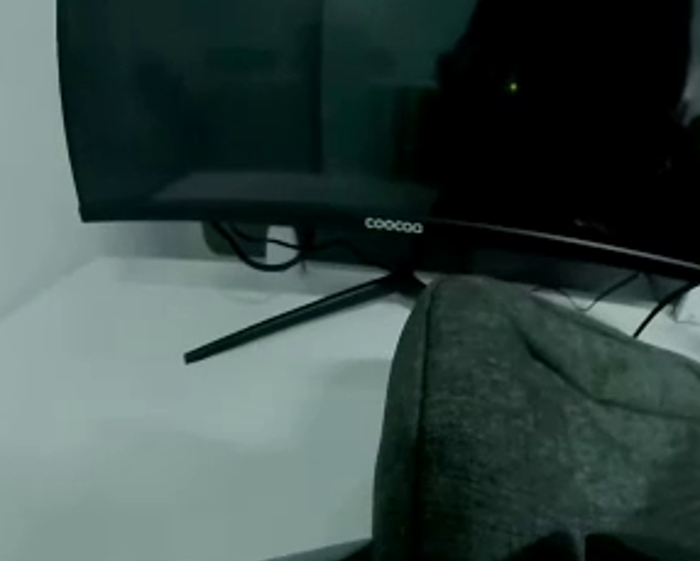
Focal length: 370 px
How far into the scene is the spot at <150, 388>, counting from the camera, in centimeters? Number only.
29.3
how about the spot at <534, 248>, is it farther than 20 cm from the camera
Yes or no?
Yes.
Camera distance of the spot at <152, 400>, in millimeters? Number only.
280
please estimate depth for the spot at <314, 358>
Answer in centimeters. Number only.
31.1
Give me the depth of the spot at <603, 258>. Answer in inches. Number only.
9.9
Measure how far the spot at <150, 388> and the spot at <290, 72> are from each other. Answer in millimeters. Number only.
249
